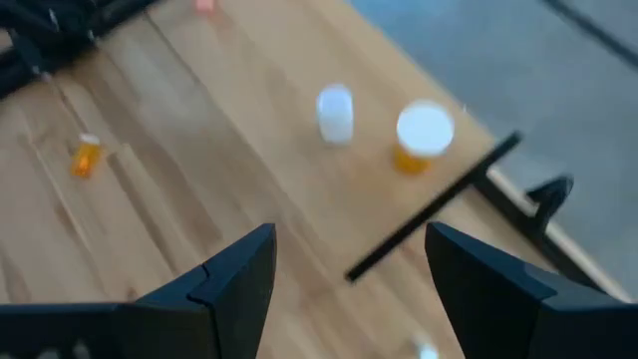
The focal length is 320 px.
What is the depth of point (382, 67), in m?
0.352
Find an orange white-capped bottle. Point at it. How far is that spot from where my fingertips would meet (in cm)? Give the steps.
Where the fingertips would meet: at (356, 234), depth: about 10.9 cm
Orange white-capped bottle: at (90, 150), depth: about 50.3 cm
Forward = object depth - fingertip depth = 50.3 - 10.9 = 39.4 cm
Right of the fingertips: about -38.0 cm
Down from the fingertips: about -6.4 cm
Straight-line distance = sqrt(forward^2 + right^2 + down^2) = sqrt(39.4^2 + (-38.0)^2 + (-6.4)^2) = 55.1 cm
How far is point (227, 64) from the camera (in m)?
0.368
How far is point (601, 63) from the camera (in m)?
1.432
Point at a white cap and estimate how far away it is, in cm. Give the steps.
Position in the image: (426, 123)
Opposite edges: (397, 128), (453, 128)
Apparent span = 453 - 397 = 56 px
Actual span: about 4.3 cm
Distance from the camera = focal length * actual span / apparent span = 320 * 4.3 / 56 = 24.6 cm
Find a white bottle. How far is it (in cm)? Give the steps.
Position in the image: (335, 113)
Opposite edges: (316, 114), (353, 114)
Apparent span = 353 - 316 = 37 px
Actual span: about 3.2 cm
Distance from the camera = focal length * actual span / apparent span = 320 * 3.2 / 37 = 27.7 cm
